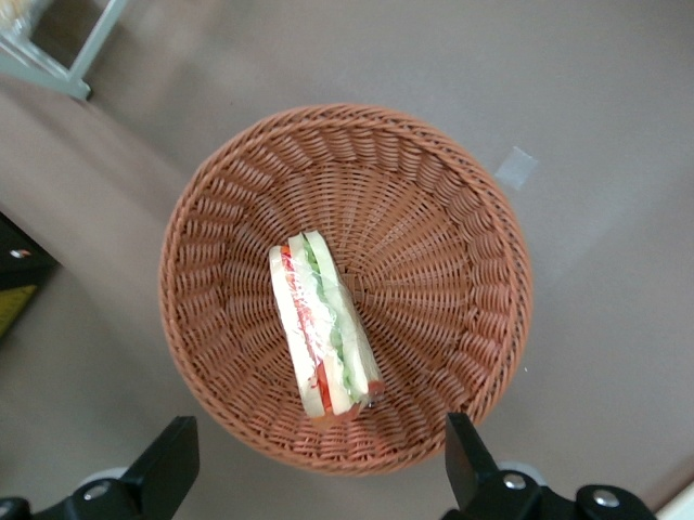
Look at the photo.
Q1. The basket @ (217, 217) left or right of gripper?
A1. left

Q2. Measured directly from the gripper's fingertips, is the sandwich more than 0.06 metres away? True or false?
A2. True

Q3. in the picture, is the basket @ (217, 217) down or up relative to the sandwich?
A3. up

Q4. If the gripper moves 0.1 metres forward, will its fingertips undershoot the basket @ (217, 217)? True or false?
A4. True

